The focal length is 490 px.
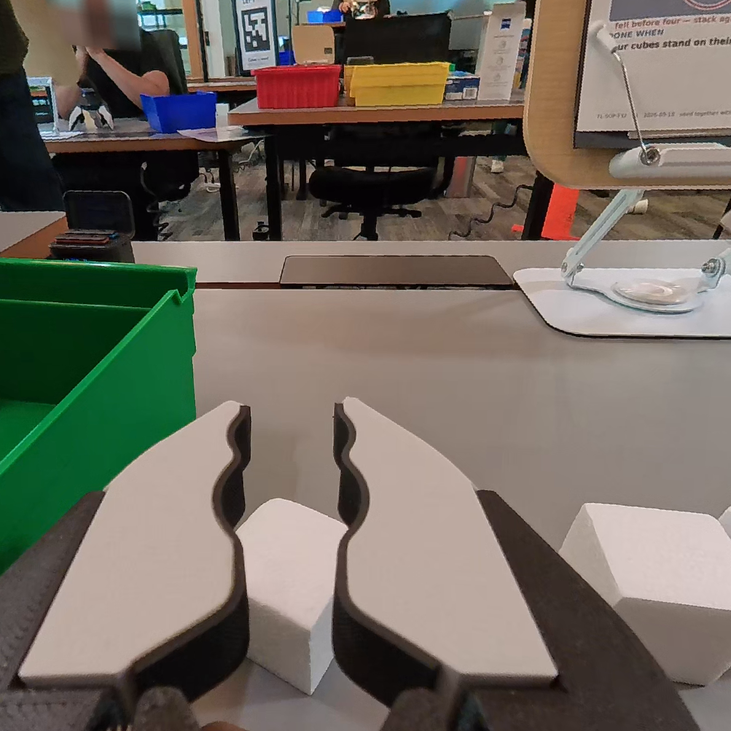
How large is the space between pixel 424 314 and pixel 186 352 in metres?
0.271

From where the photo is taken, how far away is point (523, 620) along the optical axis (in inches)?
2.70

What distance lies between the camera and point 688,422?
36.1 centimetres

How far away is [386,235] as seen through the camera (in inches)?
131.10

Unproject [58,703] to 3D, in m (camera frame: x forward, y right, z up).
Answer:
(0.050, -0.037, -0.041)

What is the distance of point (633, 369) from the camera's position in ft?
1.393

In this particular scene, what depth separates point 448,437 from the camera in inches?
13.06

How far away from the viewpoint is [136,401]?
0.227m

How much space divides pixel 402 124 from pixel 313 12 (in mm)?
3373

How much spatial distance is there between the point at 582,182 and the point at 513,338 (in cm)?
12.4

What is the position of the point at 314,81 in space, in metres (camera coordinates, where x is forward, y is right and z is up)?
(1.713, -0.181, 0.882)

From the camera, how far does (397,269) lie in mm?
613

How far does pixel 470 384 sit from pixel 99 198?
0.436 metres

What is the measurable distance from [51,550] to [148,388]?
0.178 meters

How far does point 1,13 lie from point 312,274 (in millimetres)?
1080

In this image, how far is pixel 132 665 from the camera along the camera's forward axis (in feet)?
0.181

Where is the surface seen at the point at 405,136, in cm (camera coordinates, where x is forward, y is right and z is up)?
(189.0, 11.8, 77.4)

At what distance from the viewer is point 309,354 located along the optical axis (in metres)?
0.422
